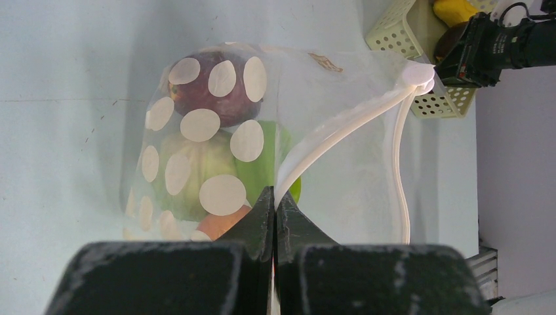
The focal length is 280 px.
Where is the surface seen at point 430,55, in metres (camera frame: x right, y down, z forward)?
(0.303, -0.206, 0.565)

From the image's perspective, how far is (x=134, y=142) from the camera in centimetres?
29.8

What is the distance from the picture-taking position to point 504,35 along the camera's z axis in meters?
0.391

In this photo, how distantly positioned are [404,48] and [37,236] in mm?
535

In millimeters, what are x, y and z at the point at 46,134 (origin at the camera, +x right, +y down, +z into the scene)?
(-219, -21, 261)

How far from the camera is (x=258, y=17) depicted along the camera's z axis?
1.221 feet

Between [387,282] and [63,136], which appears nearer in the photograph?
[387,282]

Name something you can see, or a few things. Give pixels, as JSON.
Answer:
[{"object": "zipper", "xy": [398, 177]}, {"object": "zip-top bag", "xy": [341, 144]}]

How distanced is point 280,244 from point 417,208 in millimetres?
540

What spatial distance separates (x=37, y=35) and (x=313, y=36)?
0.323m

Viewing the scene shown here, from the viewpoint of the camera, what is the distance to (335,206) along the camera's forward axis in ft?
1.420

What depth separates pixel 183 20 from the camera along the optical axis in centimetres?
32.4

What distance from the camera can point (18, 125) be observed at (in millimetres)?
251

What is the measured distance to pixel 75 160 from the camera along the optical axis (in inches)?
10.72

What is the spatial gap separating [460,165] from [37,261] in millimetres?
730

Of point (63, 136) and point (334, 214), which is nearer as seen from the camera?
point (63, 136)

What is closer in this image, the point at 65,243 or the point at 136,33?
the point at 65,243

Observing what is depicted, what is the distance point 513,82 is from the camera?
645mm
